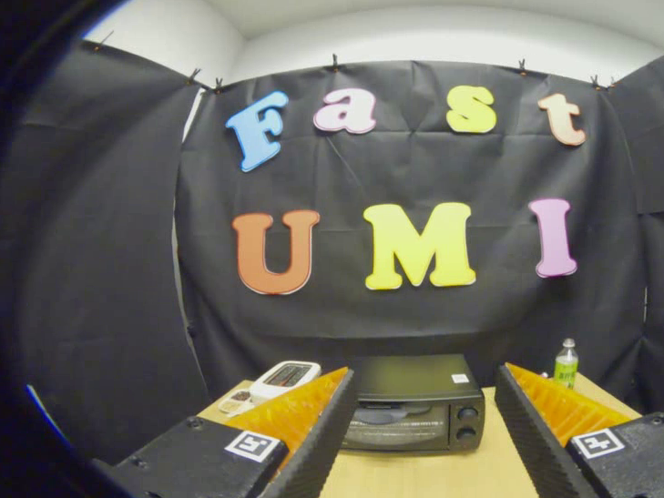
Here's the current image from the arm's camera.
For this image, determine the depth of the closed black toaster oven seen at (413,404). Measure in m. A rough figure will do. 0.43 m
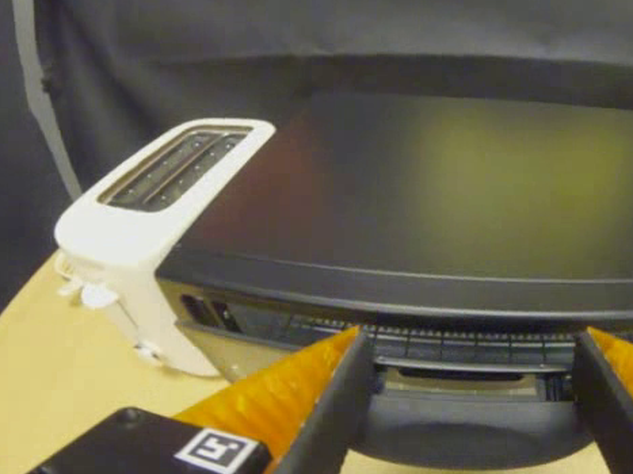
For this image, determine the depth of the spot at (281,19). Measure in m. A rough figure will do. 0.50 m
